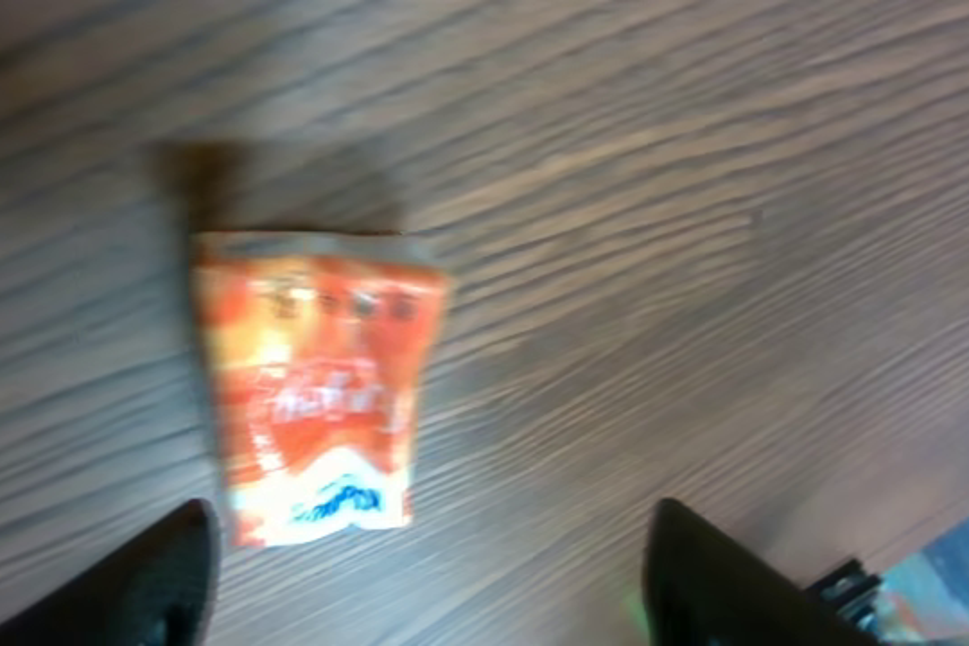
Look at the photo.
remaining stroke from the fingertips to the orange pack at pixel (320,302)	3.7 cm.
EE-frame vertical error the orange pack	Up by 2.5 cm.
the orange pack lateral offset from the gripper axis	Left by 1.9 cm.
